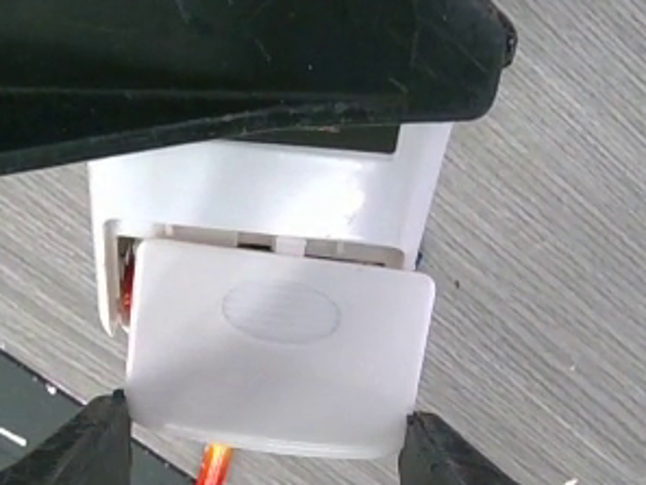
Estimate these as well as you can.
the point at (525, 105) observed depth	10.8 inches
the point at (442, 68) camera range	4.1 inches
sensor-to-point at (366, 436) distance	5.6 inches
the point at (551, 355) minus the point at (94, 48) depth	8.1 inches
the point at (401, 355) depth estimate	5.5 inches
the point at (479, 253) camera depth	11.5 inches
